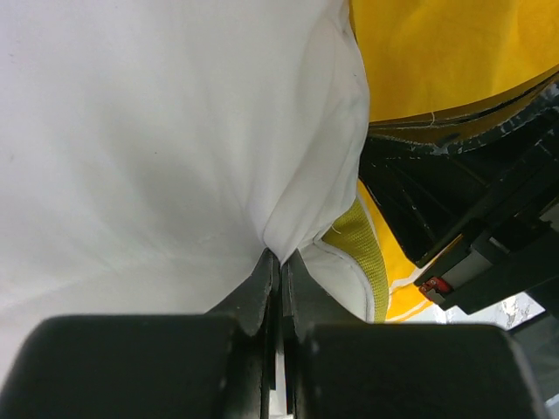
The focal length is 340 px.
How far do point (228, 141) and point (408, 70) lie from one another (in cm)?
11.1

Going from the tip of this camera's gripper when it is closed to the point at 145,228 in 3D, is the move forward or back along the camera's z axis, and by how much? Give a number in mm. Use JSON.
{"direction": "forward", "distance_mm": 34}

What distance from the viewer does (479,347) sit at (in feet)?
0.104

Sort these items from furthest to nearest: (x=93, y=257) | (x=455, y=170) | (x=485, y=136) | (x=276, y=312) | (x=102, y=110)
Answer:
(x=93, y=257) → (x=102, y=110) → (x=455, y=170) → (x=485, y=136) → (x=276, y=312)

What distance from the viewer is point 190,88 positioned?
0.155m

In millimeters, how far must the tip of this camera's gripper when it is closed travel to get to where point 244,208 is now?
30

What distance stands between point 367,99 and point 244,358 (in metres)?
0.115

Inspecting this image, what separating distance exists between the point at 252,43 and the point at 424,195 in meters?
0.096

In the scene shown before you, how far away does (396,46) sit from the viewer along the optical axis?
0.604 ft

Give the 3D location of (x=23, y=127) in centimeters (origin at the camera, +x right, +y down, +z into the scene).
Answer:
(-12.0, -3.9, 15.5)

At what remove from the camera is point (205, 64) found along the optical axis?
15.0 centimetres

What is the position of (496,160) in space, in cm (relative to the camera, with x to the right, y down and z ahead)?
(6.7, -1.6, 10.7)

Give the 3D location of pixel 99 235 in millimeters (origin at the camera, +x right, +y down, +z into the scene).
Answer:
(-99, 13, 181)

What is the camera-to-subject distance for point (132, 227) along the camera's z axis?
18.2 centimetres

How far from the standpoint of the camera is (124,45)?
0.149m

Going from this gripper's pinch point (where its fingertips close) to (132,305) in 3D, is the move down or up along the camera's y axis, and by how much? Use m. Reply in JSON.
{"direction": "down", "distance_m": 0.036}

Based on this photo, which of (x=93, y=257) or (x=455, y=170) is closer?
(x=455, y=170)

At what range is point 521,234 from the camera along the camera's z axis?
0.104m

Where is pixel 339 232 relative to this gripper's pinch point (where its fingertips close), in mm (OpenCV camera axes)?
(27, -9, 7)

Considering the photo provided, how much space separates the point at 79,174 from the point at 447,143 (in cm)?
16.5

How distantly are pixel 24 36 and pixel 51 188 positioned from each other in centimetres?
6.8

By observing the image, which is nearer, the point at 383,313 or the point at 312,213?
the point at 312,213

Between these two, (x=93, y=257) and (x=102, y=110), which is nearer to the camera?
(x=102, y=110)

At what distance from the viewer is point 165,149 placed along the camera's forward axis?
0.166 m

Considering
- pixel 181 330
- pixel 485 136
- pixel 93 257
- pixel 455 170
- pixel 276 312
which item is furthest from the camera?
pixel 93 257

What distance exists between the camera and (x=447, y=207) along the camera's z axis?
14.1 cm

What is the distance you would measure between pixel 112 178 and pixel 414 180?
0.476 feet
